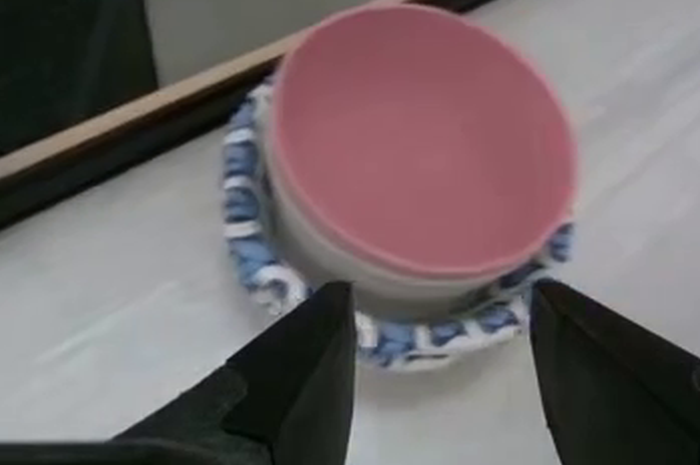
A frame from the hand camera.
<question>Check the distance from my fingertips to the blue-patterned scalloped bowl near (402, 345). Use a full sentence.</question>
<answer>From the end effector fingertips to the blue-patterned scalloped bowl near (402, 345) it is 18.7 cm.</answer>
<question>Along the approach direction, how far must the gripper still advance to reach the smooth pink bowl near (420, 123)? Use a full sentence.</question>
<answer>The remaining forward travel before the fingers are even with the smooth pink bowl near (420, 123) is 23.6 cm.</answer>
<question>Is the smooth pink bowl near (420, 123) on the gripper's line, within 5 cm? True or false?</question>
<answer>true</answer>
